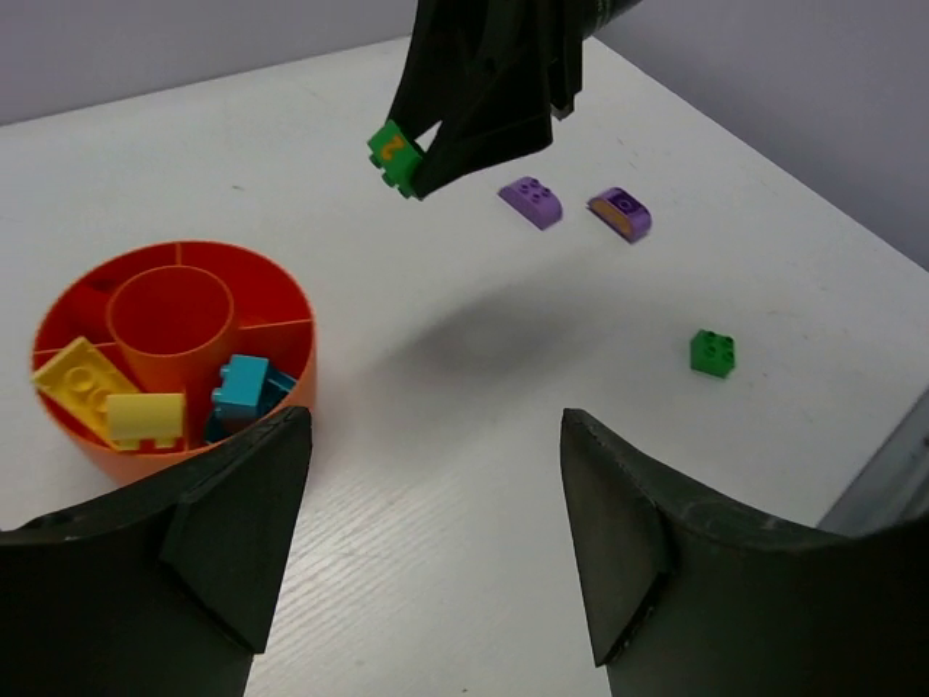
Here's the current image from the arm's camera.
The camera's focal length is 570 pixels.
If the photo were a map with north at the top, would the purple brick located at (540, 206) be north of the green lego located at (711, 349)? yes
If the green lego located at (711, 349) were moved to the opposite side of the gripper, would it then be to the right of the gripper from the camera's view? no
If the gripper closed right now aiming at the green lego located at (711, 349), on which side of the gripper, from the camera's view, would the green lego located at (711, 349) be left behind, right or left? right
